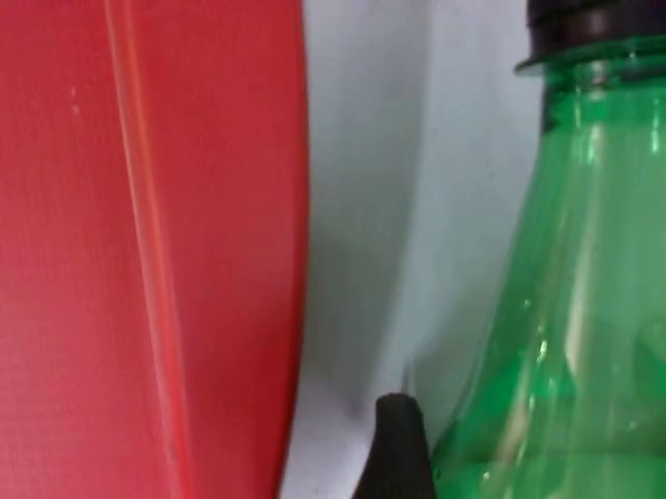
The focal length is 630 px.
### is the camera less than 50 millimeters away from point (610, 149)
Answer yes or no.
No

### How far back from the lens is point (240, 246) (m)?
0.116

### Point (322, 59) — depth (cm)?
11.7

